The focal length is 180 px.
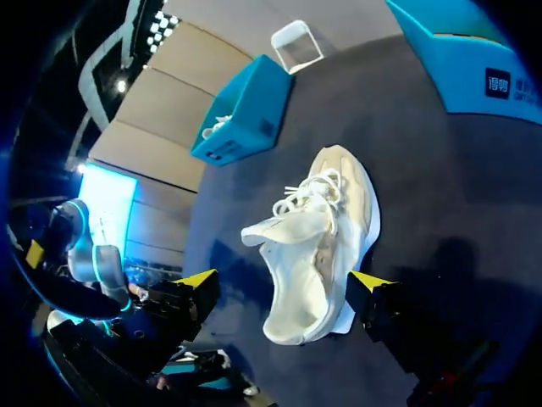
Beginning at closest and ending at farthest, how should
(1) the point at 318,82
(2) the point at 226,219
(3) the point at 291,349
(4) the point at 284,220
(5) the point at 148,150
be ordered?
(4) the point at 284,220, (3) the point at 291,349, (1) the point at 318,82, (2) the point at 226,219, (5) the point at 148,150

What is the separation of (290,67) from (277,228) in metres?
1.801

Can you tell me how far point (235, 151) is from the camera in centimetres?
52.0

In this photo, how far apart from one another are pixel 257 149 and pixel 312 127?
0.179 meters

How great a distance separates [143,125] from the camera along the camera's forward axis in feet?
4.904

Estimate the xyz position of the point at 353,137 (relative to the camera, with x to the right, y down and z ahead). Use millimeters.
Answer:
(128, -128, 288)

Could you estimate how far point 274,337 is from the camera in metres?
0.161

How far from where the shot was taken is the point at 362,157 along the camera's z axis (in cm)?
26.8

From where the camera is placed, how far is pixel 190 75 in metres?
1.608

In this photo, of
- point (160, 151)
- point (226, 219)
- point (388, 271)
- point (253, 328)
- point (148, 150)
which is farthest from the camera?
point (160, 151)

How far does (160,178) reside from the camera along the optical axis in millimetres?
1520

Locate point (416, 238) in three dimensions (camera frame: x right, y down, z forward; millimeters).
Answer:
(174, 39, 183)

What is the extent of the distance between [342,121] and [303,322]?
1.146 ft

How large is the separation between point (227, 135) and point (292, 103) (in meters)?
0.205

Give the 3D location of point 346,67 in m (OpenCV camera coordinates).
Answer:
(0.165, -0.366, 0.333)

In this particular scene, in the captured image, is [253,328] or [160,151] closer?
[253,328]

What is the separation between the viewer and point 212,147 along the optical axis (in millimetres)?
519

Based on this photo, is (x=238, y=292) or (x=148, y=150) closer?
(x=238, y=292)

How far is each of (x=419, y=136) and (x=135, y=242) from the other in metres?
2.227

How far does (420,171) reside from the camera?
7.62 inches

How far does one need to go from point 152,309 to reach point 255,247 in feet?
1.191

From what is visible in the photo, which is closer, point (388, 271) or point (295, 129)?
point (388, 271)

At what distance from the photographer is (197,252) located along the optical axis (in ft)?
2.258
